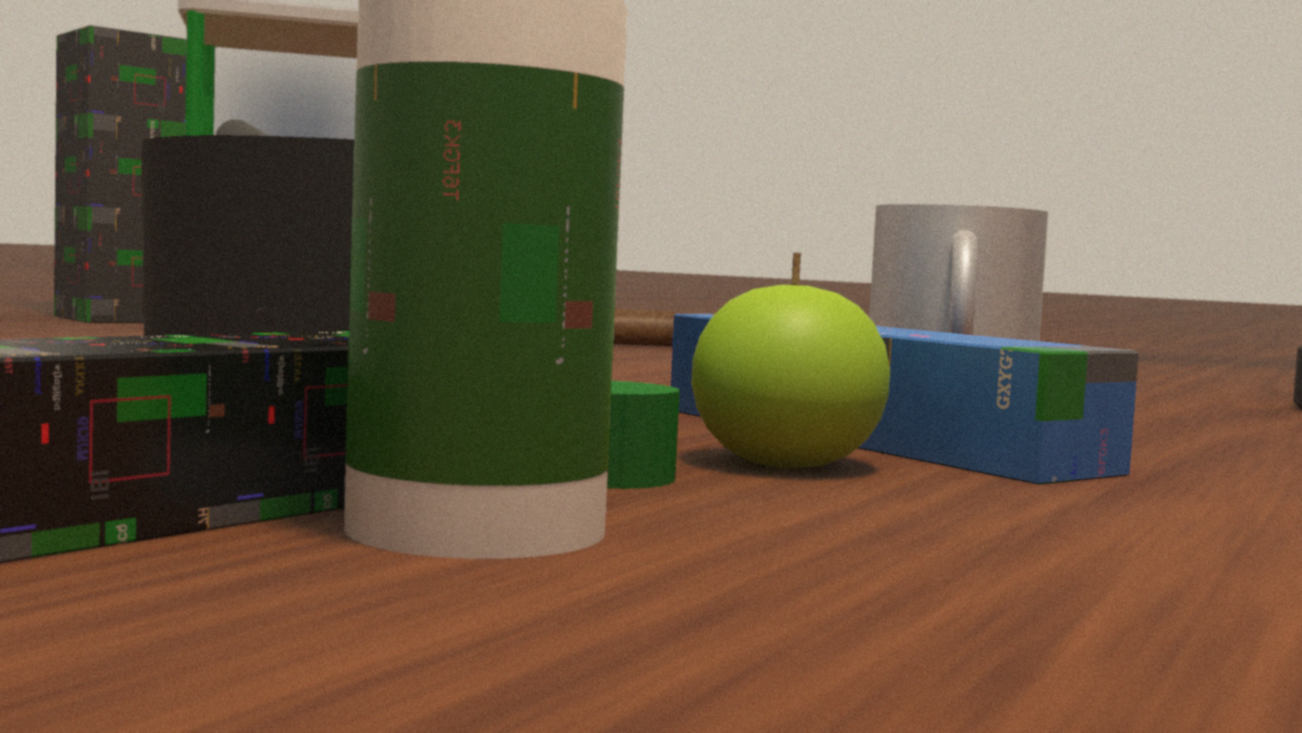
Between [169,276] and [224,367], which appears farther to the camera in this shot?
[169,276]

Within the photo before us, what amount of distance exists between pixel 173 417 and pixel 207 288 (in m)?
0.163

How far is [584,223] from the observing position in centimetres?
27.7

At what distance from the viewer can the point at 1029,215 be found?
22.17 inches

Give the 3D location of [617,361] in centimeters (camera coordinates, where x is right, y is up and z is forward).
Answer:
(-2.0, 0.3, 79.7)

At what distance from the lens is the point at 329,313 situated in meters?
0.420

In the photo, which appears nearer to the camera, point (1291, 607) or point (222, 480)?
point (1291, 607)

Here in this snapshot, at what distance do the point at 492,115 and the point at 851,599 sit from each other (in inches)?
4.62

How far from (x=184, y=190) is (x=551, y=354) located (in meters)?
0.213

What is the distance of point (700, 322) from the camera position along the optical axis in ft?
1.745

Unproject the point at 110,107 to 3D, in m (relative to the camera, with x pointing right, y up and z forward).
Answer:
(-0.371, 0.177, 0.916)

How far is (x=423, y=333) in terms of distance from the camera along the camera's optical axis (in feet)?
0.885

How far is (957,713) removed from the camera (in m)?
0.191

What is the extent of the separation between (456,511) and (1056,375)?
0.207m

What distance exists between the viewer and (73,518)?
26.1 centimetres

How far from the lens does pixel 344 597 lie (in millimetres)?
238

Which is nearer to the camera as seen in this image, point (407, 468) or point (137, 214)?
point (407, 468)
